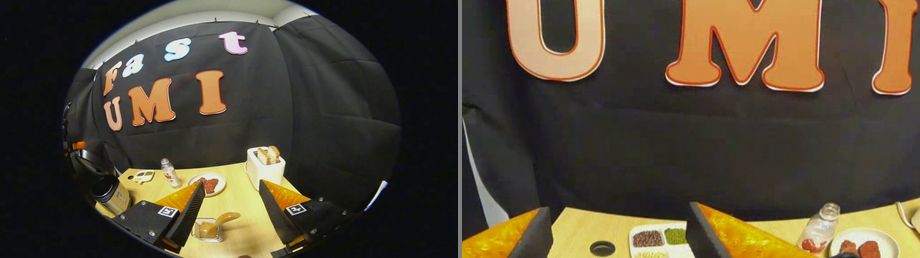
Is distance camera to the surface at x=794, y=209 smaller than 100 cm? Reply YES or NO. YES.
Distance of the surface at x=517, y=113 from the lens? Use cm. 70.7
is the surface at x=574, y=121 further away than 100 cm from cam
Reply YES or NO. NO.
